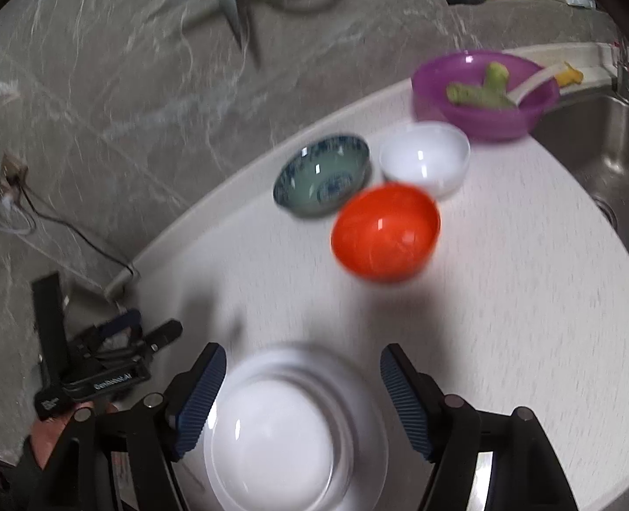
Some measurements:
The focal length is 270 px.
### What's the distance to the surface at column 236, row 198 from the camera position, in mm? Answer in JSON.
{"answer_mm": 478}

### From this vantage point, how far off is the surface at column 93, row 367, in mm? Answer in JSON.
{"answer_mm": 148}

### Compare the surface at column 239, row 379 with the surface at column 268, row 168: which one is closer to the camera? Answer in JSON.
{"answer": "surface at column 239, row 379"}

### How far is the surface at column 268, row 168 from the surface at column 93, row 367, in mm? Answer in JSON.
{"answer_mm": 389}

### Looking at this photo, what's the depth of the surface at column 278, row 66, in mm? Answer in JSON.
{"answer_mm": 318}

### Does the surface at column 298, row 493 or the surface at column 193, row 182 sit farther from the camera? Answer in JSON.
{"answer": "surface at column 193, row 182"}

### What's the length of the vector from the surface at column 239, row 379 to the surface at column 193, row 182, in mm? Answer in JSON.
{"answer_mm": 357}

